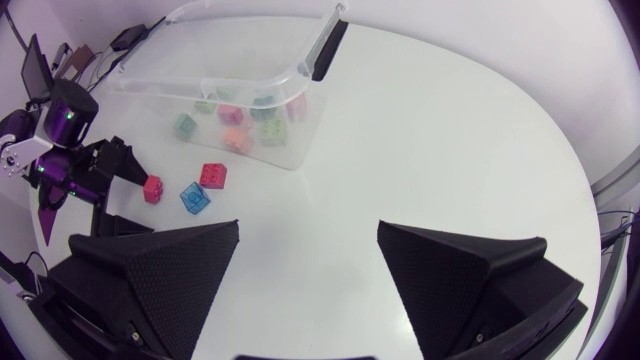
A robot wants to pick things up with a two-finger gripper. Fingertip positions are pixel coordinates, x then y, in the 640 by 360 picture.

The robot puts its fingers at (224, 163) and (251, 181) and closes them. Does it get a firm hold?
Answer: No

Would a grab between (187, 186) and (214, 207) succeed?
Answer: Yes

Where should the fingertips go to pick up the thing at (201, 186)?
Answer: [[195, 180], [219, 198]]

